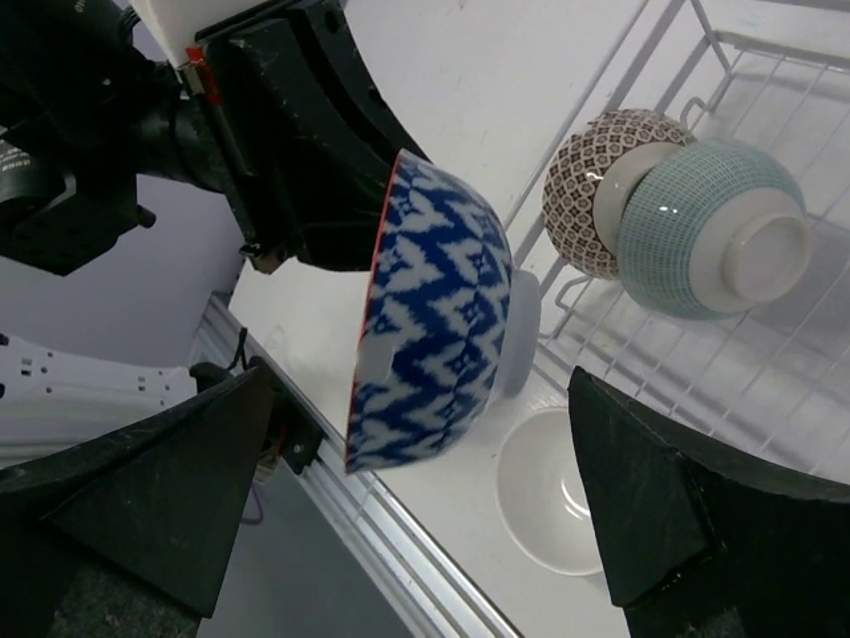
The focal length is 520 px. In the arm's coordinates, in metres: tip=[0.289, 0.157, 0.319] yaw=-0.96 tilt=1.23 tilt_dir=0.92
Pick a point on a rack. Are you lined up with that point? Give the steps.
Rack: pixel (757, 379)
Going straight down, the gripper lands at: (416, 381)
Error right in the image ≈ 0.033 m
Error up in the image ≈ 0.024 m
Image right, in the arm's axes = (cos(yaw), sin(yaw)) = (cos(-0.96), sin(-0.96)) = (0.574, -0.819)
Image up, in the arm's axes = (-sin(yaw), cos(yaw)) = (0.819, 0.574)
Move = error right · image right + error up · image up = 0.033 · (0.574, -0.819) + 0.024 · (0.819, 0.574) = (0.039, -0.013) m
Target = tip + move = (0.289, 0.157) + (0.039, -0.013) = (0.328, 0.144) m
Distance to move = √(0.039² + (-0.013)²) = 0.041 m
Lined up (within 0.02 m)? 0.041 ≥ 0.02, so no
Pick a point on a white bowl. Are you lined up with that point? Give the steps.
White bowl: pixel (541, 497)
Going straight down, the gripper lands at: (416, 381)
Error right in the image ≈ -0.125 m, ignoring height (the point only appears right of the landing spot because of the viewpoint)
Error up in the image ≈ -0.062 m
Image right, in the arm's axes = (cos(yaw), sin(yaw)) = (cos(-0.96), sin(-0.96)) = (0.574, -0.819)
Image up, in the arm's axes = (-sin(yaw), cos(yaw)) = (0.819, 0.574)
Move = error right · image right + error up · image up = -0.125 · (0.574, -0.819) + (-0.062) · (0.819, 0.574) = (-0.123, 0.067) m
Target = tip + move = (0.289, 0.157) + (-0.123, 0.067) = (0.166, 0.224) m
Distance to move = √((-0.123)² + 0.067²) = 0.140 m
Lined up (within 0.02 m)? 0.140 ≥ 0.02, so no
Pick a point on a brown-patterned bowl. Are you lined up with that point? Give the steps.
Brown-patterned bowl: pixel (600, 165)
Going straight down, the gripper lands at: (416, 381)
Error right in the image ≈ -0.011 m, ignoring height (the point only appears right of the landing spot because of the viewpoint)
Error up in the image ≈ 0.145 m
Image right, in the arm's axes = (cos(yaw), sin(yaw)) = (cos(-0.96), sin(-0.96)) = (0.574, -0.819)
Image up, in the arm's axes = (-sin(yaw), cos(yaw)) = (0.819, 0.574)
Move = error right · image right + error up · image up = -0.011 · (0.574, -0.819) + 0.145 · (0.819, 0.574) = (0.112, 0.092) m
Target = tip + move = (0.289, 0.157) + (0.112, 0.092) = (0.401, 0.249) m
Distance to move = √(0.112² + 0.092²) = 0.145 m
Lined up (within 0.02 m)? 0.145 ≥ 0.02, so no
